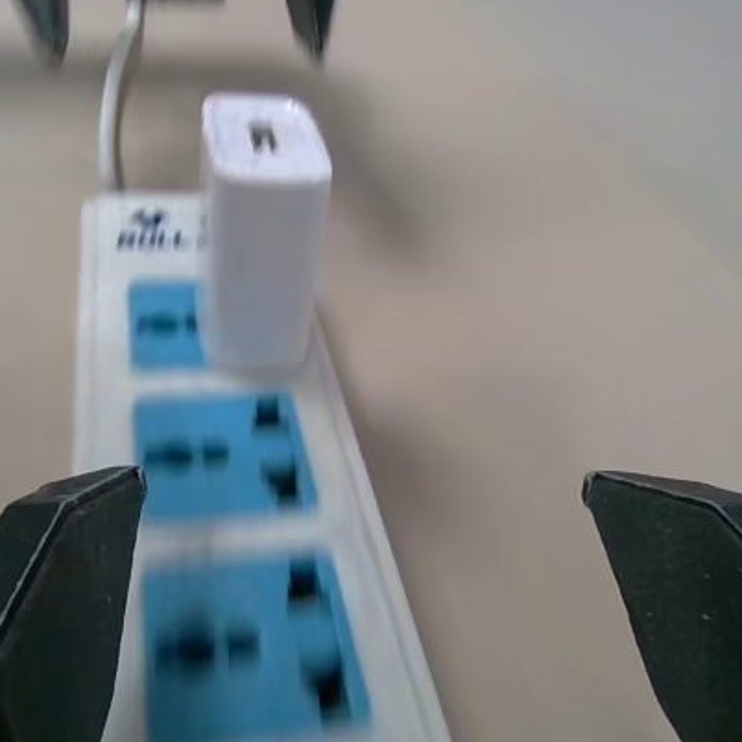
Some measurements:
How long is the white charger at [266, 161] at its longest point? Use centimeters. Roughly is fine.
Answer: I'd put the white charger at [266, 161] at 6 cm.
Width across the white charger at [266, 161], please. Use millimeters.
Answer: About 25 mm, judging by the image.
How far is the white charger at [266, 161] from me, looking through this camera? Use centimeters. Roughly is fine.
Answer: Somewhere near 15 cm.
